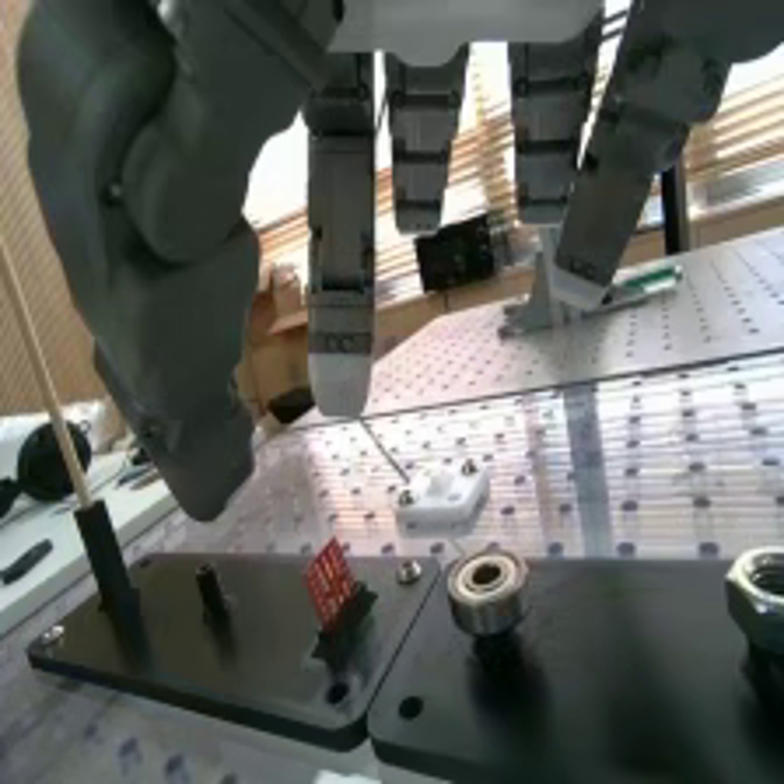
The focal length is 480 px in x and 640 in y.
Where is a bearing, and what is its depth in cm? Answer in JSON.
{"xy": [488, 593], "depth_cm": 13.6}
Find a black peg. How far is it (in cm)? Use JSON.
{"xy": [211, 589], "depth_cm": 20.4}
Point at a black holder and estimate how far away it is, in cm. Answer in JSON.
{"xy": [348, 628], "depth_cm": 16.7}
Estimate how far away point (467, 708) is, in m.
0.13
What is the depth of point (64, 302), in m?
2.42
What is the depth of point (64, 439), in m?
0.23
